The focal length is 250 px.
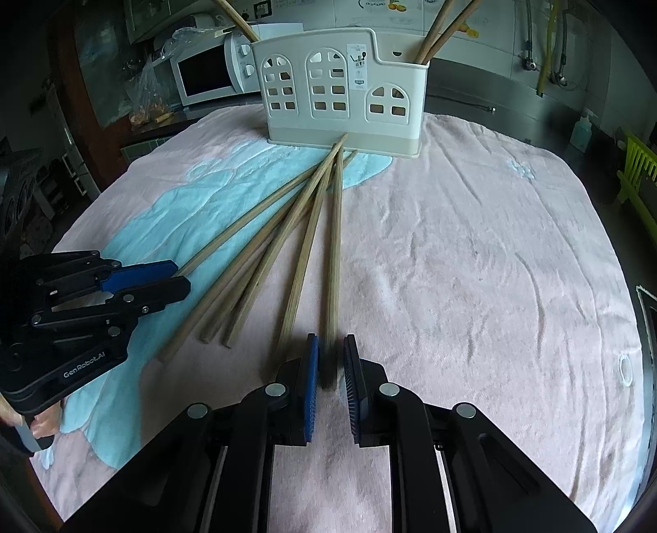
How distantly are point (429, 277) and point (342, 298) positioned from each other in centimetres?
5.6

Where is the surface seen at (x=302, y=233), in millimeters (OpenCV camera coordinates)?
(-18, -33, 179)

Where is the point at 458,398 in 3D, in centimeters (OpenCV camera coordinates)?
(6.6, 6.0, 10.4)

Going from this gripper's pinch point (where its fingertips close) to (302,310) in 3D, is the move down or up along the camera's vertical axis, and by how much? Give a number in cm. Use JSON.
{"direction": "up", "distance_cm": 1.8}

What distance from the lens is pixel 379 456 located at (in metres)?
0.092

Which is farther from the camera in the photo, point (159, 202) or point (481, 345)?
point (159, 202)

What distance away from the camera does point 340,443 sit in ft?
0.322

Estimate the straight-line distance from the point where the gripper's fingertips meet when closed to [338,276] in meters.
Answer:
0.045

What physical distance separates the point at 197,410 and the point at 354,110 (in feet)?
0.903

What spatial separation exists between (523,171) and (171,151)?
545 mm

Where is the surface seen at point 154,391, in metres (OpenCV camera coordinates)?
(-0.104, 0.068, 0.115)

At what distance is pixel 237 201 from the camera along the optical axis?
8.37 inches

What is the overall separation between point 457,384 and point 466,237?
10.9 cm

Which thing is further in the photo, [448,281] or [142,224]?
[142,224]

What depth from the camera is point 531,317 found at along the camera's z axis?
0.123 meters

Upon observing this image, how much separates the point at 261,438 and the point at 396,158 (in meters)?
0.269

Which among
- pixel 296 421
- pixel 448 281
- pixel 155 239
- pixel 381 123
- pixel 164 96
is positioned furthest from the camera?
pixel 164 96

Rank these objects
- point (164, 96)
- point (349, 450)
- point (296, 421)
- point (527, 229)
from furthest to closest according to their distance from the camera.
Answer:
1. point (164, 96)
2. point (527, 229)
3. point (349, 450)
4. point (296, 421)

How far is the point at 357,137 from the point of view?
9.57 inches

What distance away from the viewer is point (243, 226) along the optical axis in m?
0.190

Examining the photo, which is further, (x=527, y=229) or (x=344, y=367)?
(x=527, y=229)

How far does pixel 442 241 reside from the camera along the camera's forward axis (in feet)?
0.542

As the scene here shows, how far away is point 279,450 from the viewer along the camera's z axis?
0.319ft

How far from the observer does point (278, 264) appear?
164 mm

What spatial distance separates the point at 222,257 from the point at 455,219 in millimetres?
180

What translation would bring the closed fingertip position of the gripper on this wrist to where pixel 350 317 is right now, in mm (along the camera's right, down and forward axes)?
(11, -15, 7)

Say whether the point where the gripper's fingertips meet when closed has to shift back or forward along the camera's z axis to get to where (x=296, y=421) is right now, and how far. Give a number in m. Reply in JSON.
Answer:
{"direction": "back", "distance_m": 0.059}
